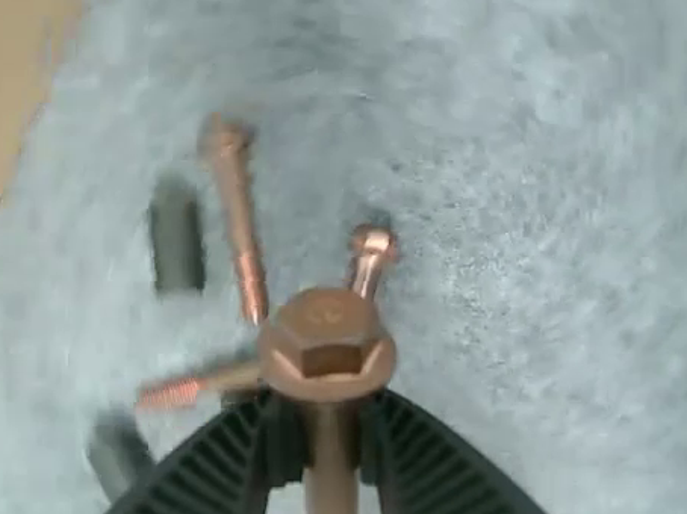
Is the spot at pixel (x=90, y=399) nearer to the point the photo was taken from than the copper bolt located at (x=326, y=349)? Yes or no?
no

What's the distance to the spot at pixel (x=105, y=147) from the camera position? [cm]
26.6 centimeters

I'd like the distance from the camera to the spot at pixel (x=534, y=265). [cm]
24.9 centimeters

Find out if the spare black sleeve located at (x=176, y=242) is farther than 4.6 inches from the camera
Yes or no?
yes

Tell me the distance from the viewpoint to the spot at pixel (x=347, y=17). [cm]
25.2 centimeters

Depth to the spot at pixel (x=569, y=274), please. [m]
0.248 meters

